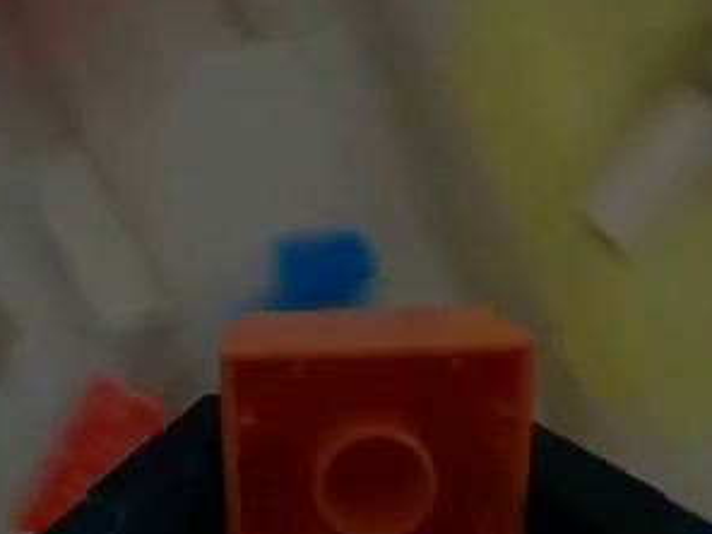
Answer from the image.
Range to the spot at <34, 37> in cm?

30.3 cm

Could you estimate how far the spot at <371, 301> is from the camera in cm?

30.8 cm

The spot at <559, 475> — depth in cm?

8.1 cm

Can you see whether the spot at <604, 234> or the spot at <236, 438> is farther from the camera?

the spot at <604, 234>

From this vantage point, how far off is the spot at <708, 102> in cm?

32.1 cm

